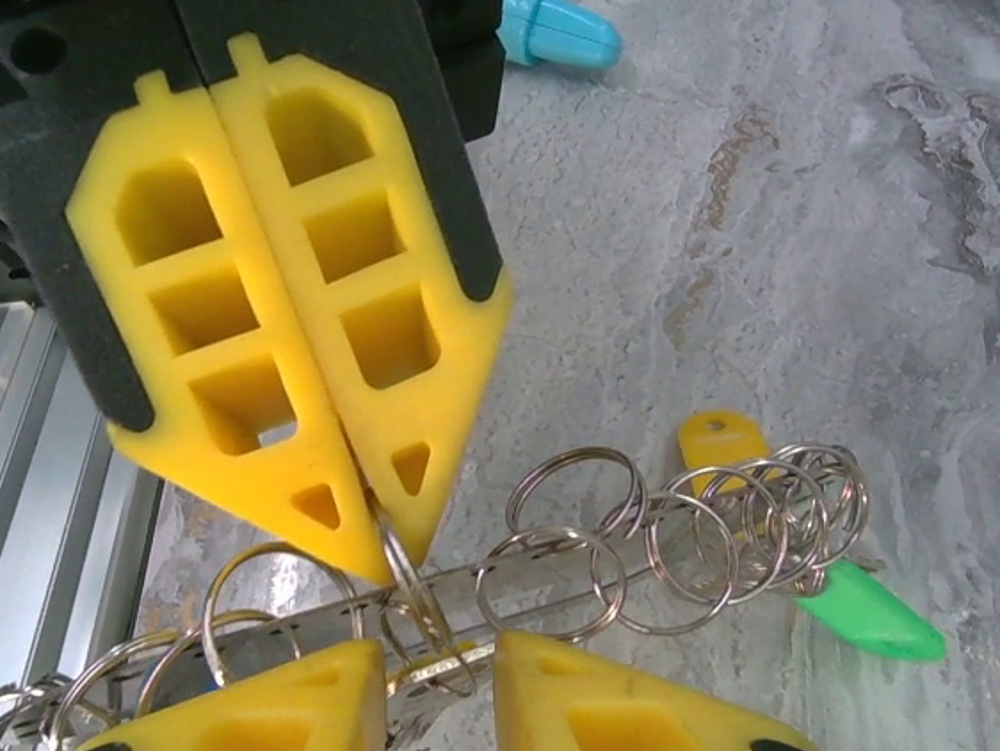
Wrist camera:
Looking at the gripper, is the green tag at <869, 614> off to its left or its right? right
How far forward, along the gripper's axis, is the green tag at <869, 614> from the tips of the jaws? roughly 50 millimeters
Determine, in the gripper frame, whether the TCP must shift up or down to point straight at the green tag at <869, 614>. down
